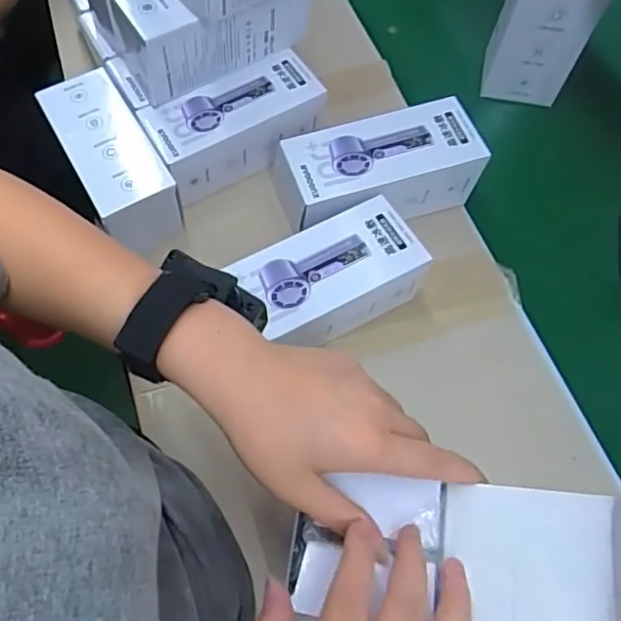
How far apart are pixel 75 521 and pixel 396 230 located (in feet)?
1.19

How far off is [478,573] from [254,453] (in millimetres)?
113

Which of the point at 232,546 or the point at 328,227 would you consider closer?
the point at 232,546

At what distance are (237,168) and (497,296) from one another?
25.8 cm

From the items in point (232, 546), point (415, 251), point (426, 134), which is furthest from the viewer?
point (426, 134)

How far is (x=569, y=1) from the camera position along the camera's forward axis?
0.54 metres

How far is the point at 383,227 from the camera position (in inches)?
18.68

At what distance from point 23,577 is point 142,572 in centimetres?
4.6

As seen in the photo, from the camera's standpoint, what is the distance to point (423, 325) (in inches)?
20.78

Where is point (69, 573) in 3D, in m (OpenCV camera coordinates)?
(-0.068, 0.074, 0.160)

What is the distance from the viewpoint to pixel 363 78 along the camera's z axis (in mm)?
617

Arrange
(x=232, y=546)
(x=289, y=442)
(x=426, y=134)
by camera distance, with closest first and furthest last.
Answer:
(x=289, y=442) → (x=232, y=546) → (x=426, y=134)

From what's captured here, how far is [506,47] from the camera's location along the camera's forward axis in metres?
0.60

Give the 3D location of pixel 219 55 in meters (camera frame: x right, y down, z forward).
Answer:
(-0.084, -0.234, 0.525)

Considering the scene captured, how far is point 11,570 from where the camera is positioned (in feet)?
0.49

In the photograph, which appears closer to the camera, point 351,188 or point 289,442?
point 289,442

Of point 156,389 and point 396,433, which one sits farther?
point 156,389

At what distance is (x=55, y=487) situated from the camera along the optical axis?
0.539 ft

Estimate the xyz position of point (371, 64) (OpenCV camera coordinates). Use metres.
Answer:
(0.062, -0.258, 0.620)

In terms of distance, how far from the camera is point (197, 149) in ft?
1.64

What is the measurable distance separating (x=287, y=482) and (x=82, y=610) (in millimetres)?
122

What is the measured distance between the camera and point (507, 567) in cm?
27.7

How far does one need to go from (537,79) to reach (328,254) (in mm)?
322
